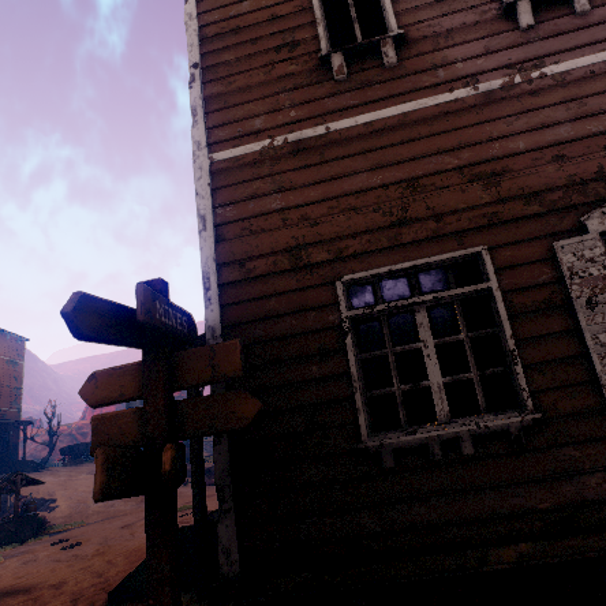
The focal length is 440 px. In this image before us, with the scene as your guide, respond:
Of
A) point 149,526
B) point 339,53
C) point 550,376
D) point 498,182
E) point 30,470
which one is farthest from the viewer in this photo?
point 30,470

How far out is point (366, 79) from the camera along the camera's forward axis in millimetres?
4506

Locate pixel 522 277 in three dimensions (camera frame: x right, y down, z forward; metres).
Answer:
(1.93, -0.23, 3.64)

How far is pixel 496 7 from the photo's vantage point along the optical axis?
4268mm

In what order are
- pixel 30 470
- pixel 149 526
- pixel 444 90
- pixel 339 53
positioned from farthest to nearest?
pixel 30 470 → pixel 339 53 → pixel 444 90 → pixel 149 526

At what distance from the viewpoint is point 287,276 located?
14.0ft

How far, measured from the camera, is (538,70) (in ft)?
13.0

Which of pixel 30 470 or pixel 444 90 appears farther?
pixel 30 470

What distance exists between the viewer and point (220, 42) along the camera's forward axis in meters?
5.17

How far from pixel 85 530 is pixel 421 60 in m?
17.8

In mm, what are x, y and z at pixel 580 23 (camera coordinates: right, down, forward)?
(2824, -2842, 3958)

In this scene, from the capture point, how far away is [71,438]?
56363mm

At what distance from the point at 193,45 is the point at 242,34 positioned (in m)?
0.62

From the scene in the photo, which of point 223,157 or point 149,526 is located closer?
point 149,526

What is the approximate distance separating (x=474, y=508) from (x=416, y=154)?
3.17 meters

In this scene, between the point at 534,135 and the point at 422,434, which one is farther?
the point at 534,135

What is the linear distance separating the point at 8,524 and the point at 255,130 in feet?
59.6

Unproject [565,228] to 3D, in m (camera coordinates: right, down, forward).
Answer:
(2.34, -0.67, 3.61)

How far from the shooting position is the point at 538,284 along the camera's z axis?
3.59m

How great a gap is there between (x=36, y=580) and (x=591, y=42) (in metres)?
13.6

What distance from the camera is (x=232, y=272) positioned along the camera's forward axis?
4.45 metres

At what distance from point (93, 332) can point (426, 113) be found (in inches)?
141

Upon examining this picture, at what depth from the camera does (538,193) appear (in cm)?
375
